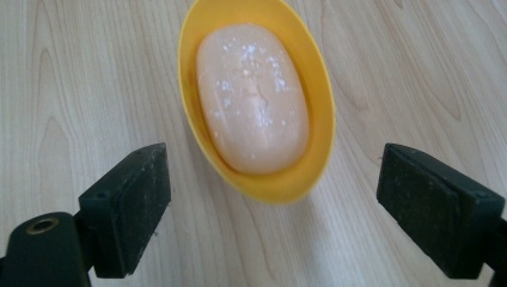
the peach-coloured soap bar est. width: 5.4 centimeters.
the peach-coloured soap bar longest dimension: 8.6 centimeters.
